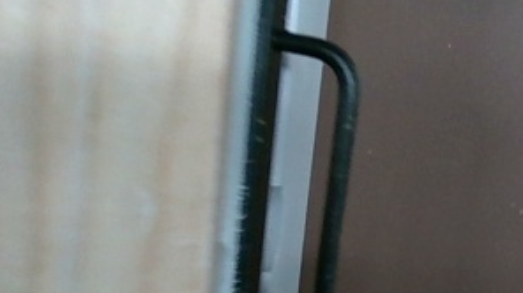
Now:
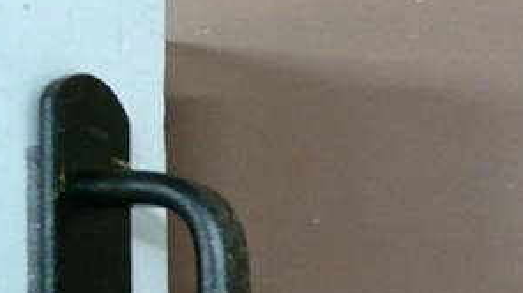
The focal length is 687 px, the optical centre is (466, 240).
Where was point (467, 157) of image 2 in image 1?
out of view
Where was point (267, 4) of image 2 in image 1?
out of view
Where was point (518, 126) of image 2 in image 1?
out of view
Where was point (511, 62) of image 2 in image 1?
out of view
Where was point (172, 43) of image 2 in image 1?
out of view
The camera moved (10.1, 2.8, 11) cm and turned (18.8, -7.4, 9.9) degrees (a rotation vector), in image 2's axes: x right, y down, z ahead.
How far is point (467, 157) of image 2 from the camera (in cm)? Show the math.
Match in image 1: out of view, so can't triangulate
Estimated depth: about 29.8 cm
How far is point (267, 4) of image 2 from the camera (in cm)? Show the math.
Match in image 1: out of view, so can't triangulate
Estimated depth: about 30.7 cm
